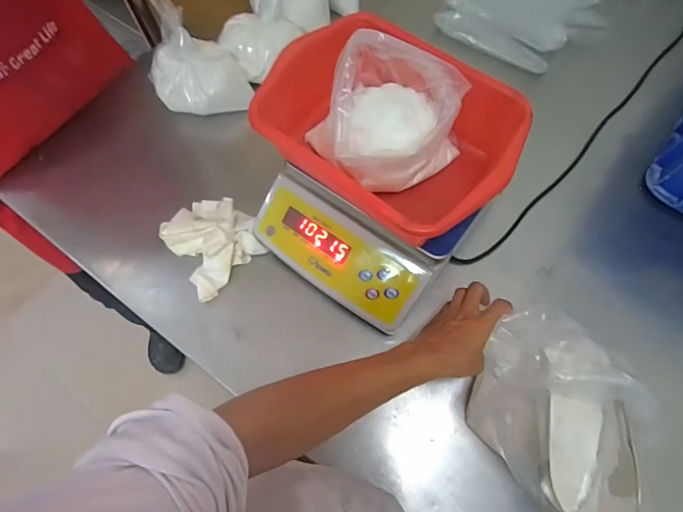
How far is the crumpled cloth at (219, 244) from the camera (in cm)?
61.5
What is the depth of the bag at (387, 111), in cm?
48.7
